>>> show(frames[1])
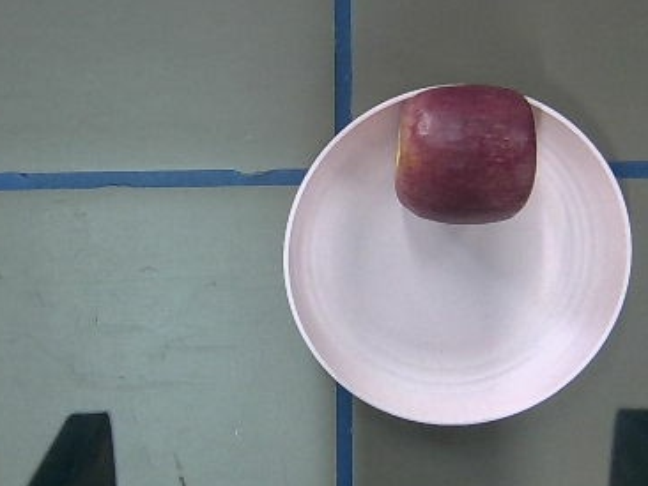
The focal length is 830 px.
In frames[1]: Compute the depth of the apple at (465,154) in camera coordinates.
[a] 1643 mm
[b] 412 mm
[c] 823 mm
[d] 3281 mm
b
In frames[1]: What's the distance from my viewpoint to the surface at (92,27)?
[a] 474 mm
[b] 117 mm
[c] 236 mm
a
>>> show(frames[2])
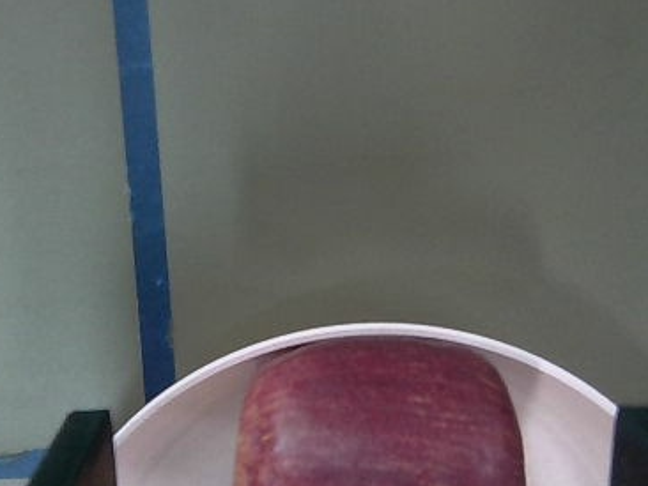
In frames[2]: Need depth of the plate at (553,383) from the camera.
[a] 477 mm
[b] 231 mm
b
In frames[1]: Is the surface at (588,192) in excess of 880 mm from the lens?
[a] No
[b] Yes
a
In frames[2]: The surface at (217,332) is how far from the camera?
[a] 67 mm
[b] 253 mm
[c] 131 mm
b
